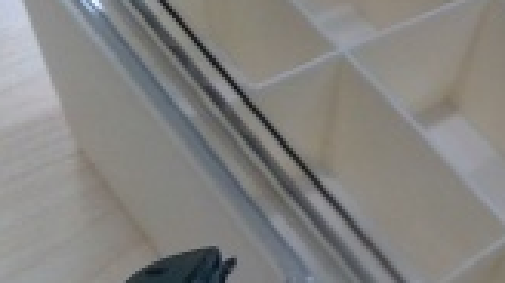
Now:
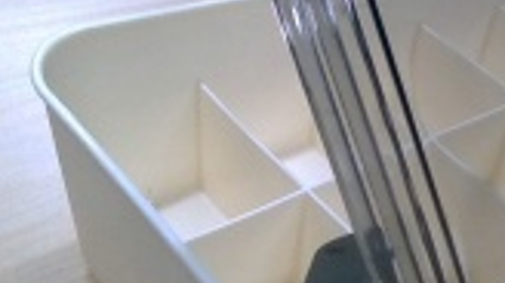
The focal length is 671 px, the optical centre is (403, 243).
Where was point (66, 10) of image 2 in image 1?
out of view
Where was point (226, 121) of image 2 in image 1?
out of view
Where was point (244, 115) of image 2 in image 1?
out of view
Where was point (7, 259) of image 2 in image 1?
out of view
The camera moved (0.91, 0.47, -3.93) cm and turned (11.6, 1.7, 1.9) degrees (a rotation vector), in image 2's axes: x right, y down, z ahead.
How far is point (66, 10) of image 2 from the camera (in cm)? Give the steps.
Same point in image 1: out of view, so can't triangulate
Depth by eye ~ 32.6 cm
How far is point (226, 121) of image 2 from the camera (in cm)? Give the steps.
Same point in image 1: out of view, so can't triangulate
Depth by eye ~ 22.9 cm
